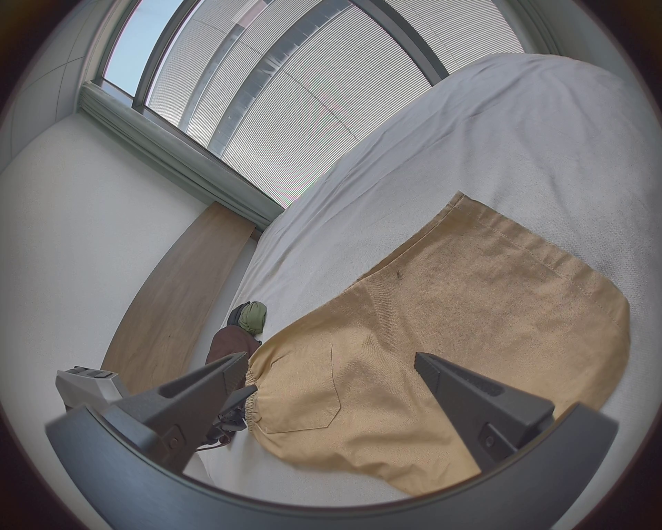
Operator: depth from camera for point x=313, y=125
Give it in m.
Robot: Roughly 0.942 m
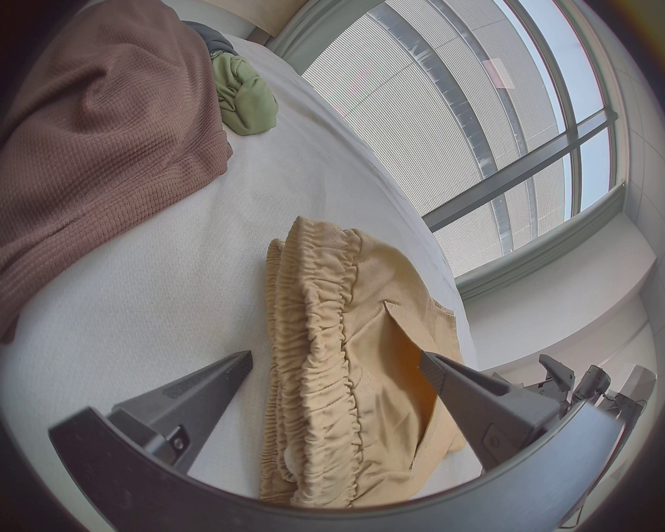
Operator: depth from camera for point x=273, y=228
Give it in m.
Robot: Roughly 0.130 m
